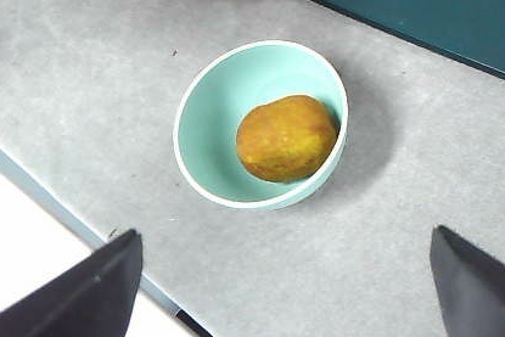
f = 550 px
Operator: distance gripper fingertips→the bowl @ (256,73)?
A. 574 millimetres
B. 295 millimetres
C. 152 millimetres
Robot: B.
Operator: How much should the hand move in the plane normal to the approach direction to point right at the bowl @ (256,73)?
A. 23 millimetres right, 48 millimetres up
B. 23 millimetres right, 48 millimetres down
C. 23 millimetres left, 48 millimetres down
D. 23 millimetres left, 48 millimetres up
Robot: C.
